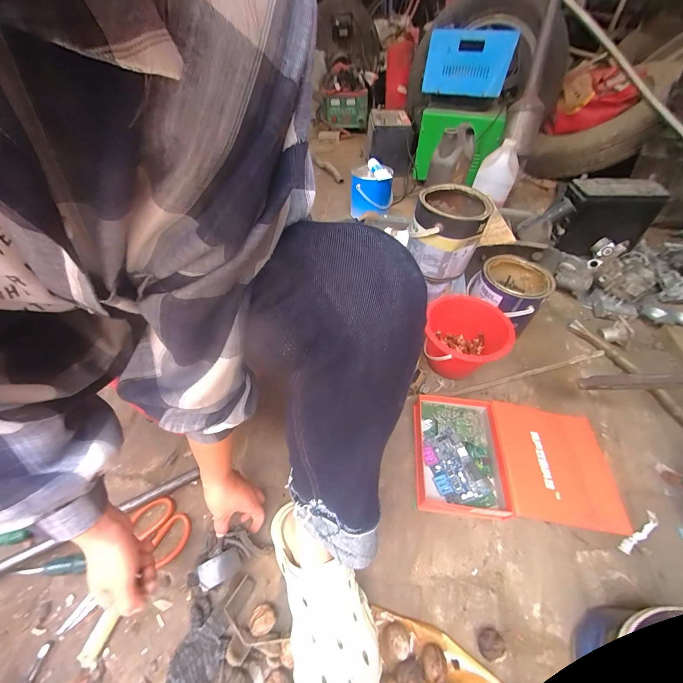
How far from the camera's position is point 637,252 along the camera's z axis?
956mm

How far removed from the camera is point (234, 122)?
15.1 centimetres

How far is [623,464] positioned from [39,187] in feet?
2.936

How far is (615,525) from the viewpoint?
19.33 inches

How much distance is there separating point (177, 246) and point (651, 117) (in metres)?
1.432

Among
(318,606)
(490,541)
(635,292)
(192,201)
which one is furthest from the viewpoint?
(635,292)

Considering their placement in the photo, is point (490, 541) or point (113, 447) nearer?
point (113, 447)

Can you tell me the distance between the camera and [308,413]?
254mm

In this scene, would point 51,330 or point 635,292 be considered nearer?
point 51,330

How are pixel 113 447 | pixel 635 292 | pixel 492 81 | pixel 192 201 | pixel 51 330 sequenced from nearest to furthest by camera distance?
pixel 192 201 < pixel 51 330 < pixel 113 447 < pixel 635 292 < pixel 492 81

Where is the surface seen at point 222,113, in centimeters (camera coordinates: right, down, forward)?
(-5.6, -10.7, 14.6)

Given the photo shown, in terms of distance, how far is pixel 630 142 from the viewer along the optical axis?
1049 mm

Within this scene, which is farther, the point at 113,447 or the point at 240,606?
the point at 240,606

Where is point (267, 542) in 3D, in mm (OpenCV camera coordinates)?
(-125, 341, 512)

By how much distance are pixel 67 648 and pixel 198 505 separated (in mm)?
229

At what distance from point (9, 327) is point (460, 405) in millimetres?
681

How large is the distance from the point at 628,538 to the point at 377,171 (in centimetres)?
112.3

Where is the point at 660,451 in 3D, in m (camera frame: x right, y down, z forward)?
(0.638, 0.222, 0.617)

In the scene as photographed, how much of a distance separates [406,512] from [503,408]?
29.4 centimetres

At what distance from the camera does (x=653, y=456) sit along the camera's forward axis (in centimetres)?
61.6

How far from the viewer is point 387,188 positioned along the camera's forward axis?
3.554 ft

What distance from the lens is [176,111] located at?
13.9cm

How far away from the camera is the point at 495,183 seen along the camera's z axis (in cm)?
93.2
